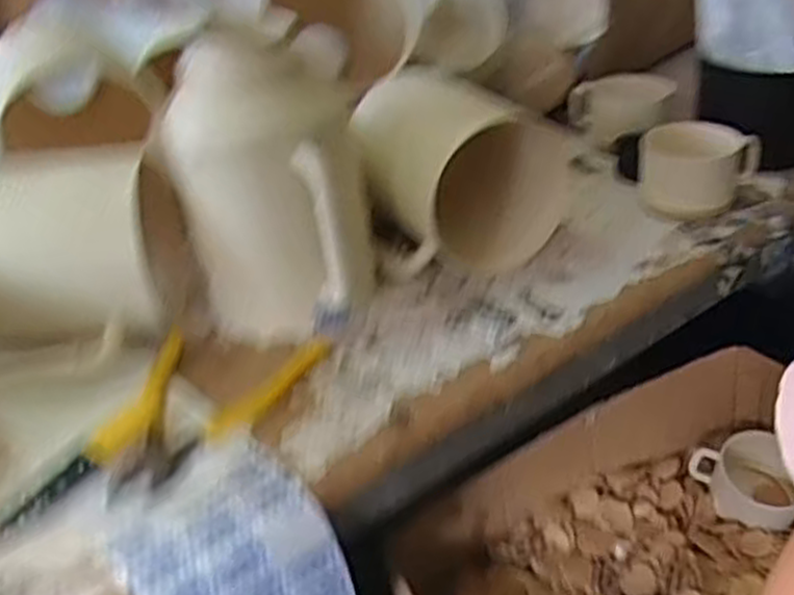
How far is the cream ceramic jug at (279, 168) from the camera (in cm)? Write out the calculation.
Opposite edges: (242, 32), (285, 344)
Real size ≈ 23.5 cm
Size in the image = sqrt((285 - 242)^2 + (344 - 32)^2) = 315 px
Focal length ≈ 830 px
Depth = focal length * real size / size in the image = 830 * 23.5 / 315 = 61.9 cm
